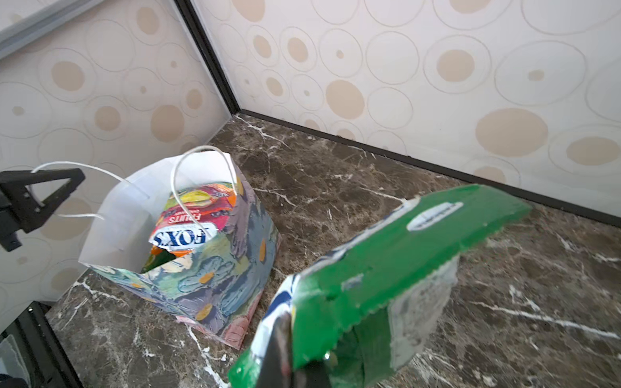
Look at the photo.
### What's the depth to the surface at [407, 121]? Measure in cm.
60.4 cm

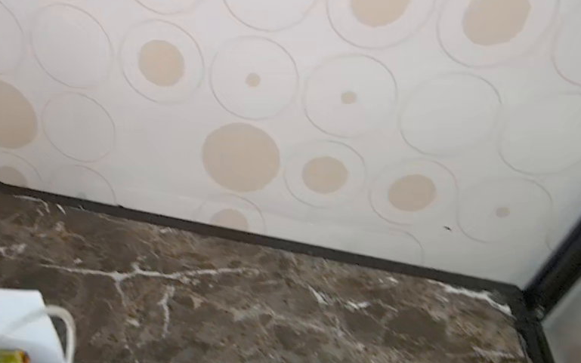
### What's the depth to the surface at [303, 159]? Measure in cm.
66.5 cm

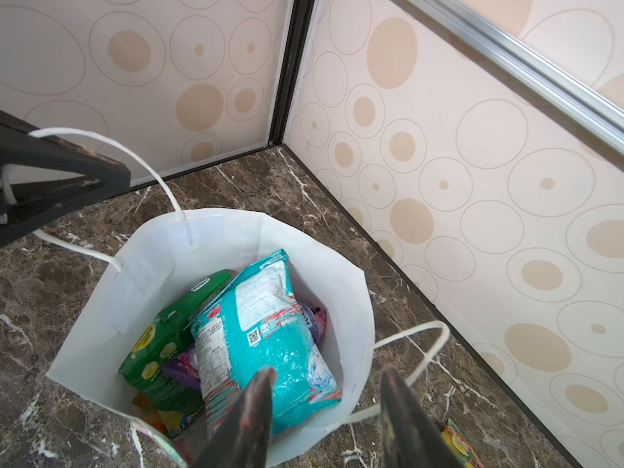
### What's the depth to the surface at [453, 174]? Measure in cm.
48.2 cm

